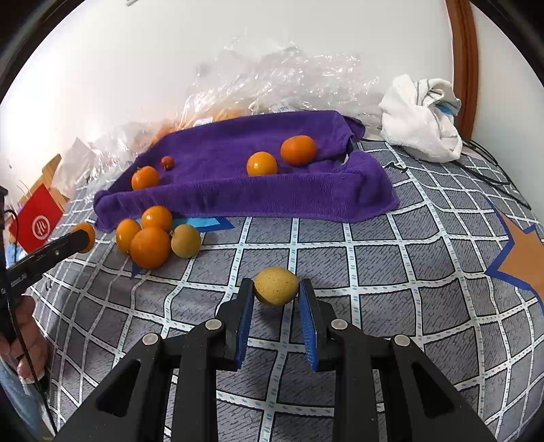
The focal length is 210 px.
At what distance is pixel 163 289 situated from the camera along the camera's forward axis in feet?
0.475

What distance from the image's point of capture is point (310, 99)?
340mm

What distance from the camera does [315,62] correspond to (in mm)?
309

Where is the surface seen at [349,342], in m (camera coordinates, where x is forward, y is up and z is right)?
(0.066, -0.041, 0.027)

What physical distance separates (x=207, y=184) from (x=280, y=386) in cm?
16.4

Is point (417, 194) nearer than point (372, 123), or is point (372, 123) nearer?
point (417, 194)

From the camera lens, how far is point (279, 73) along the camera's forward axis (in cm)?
34.4

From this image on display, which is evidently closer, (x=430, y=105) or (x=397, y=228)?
(x=397, y=228)

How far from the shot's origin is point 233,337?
72 millimetres

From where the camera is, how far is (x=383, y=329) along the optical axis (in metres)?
0.101

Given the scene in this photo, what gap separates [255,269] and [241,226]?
0.159 ft

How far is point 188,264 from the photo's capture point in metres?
0.163

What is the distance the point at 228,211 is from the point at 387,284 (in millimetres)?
145

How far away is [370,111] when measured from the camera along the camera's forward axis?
0.331 metres

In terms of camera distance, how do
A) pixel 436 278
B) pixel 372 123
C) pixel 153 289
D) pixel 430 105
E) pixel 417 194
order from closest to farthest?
pixel 436 278 < pixel 153 289 < pixel 417 194 < pixel 430 105 < pixel 372 123

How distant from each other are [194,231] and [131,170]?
21.6 centimetres

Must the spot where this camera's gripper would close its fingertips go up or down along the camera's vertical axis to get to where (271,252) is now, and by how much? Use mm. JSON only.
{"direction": "up", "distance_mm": 20}

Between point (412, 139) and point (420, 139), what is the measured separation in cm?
1.1

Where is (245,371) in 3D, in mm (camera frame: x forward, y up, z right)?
(98, -79, -17)

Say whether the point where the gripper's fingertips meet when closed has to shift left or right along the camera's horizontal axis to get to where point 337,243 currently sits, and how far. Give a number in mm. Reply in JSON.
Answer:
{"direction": "right", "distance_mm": 45}

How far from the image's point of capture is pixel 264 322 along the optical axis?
0.392 ft

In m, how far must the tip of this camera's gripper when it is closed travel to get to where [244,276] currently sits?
0.030

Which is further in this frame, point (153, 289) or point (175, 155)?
point (175, 155)

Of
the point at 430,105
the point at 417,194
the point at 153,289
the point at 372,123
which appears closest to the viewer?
the point at 153,289

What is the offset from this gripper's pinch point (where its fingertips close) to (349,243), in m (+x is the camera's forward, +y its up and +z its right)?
(0.022, 0.027, 0.054)

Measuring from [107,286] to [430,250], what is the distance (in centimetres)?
28.9

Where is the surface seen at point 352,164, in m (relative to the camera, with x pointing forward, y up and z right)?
(0.169, 0.059, 0.067)
